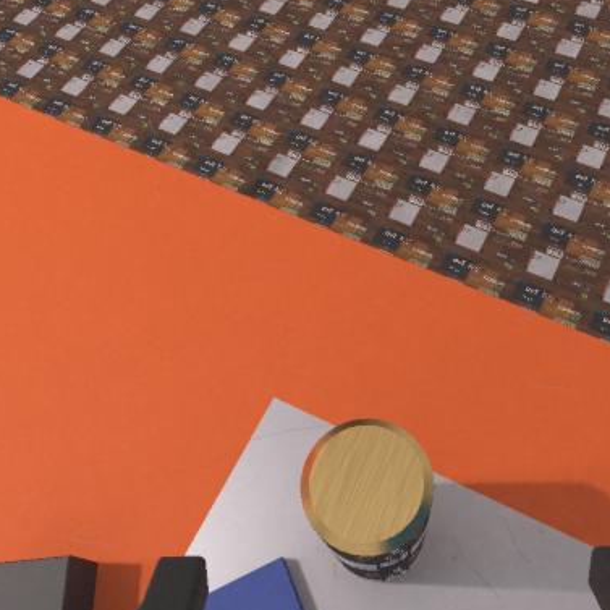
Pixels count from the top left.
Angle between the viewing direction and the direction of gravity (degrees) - 28°
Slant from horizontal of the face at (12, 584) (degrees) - 0°
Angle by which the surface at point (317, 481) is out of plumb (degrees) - 88°
